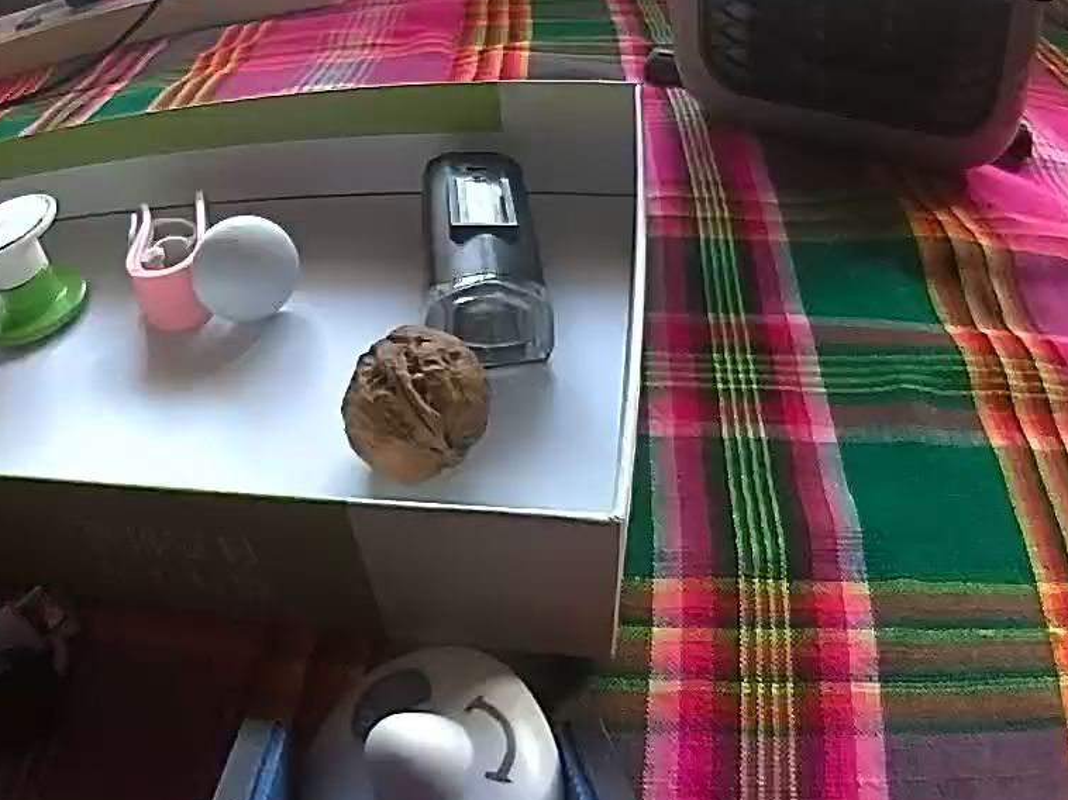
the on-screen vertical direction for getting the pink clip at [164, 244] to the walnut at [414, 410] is down
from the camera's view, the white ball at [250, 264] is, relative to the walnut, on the left.
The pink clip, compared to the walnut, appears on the left side in the image.
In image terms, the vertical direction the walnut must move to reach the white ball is up.
